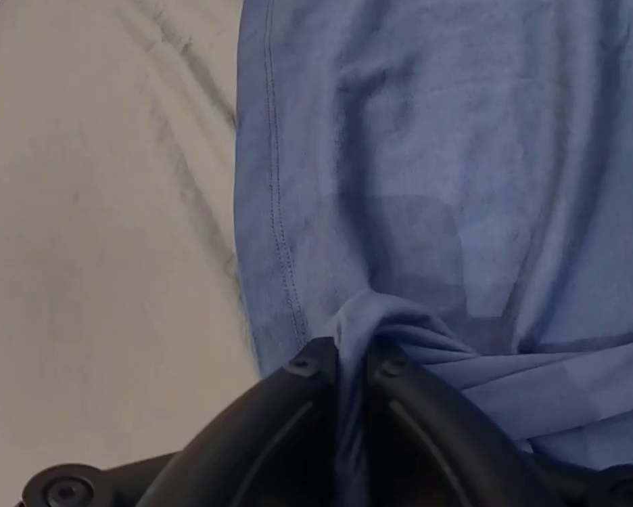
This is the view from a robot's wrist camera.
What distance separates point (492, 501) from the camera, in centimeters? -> It's about 5.1 centimeters away.
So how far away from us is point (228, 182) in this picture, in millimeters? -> It's roughly 170 millimeters from the lens.
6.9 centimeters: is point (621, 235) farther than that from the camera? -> yes
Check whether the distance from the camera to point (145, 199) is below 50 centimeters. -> yes
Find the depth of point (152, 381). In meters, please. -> 0.161 meters, roughly.
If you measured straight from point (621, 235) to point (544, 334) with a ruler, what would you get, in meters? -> I'd say 0.046 meters.
